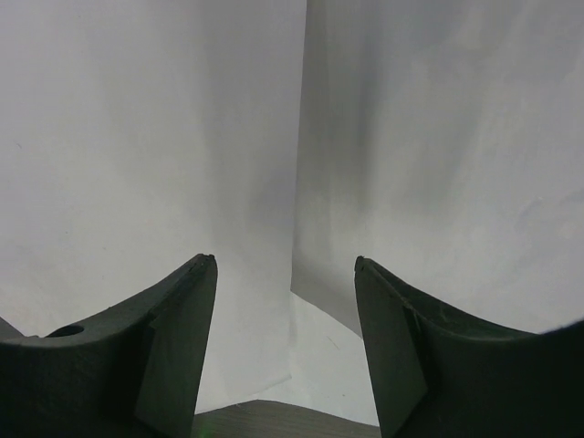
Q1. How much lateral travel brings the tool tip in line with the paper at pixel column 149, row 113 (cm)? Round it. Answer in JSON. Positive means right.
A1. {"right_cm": -7}

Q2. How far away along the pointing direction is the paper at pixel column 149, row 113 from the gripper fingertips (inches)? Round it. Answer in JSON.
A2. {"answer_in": 3}

